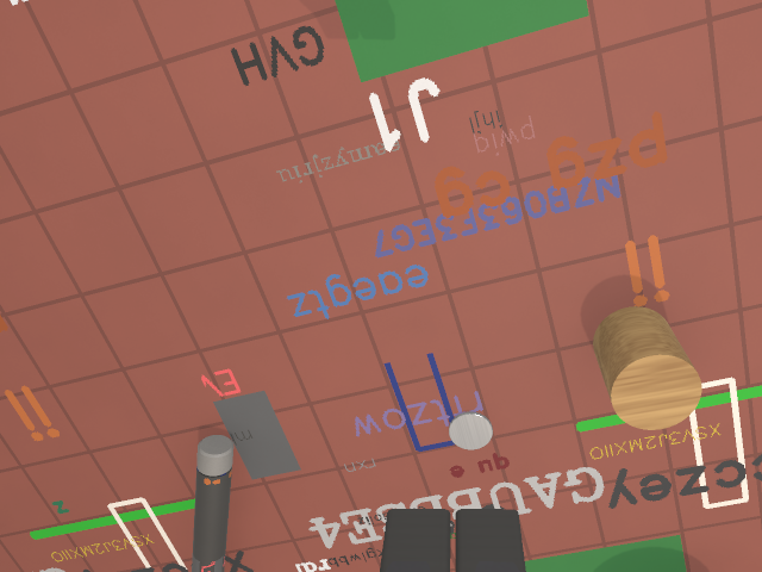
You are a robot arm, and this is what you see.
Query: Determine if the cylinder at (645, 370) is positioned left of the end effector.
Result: No.
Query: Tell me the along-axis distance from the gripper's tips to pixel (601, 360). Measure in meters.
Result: 0.143m.
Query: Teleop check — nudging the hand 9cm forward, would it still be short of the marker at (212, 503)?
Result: Yes.
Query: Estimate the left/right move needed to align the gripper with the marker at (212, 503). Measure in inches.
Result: Left 4.5in.
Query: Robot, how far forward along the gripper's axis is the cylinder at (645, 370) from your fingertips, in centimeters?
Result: 12.2cm.
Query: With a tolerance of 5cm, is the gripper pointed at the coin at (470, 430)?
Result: No.
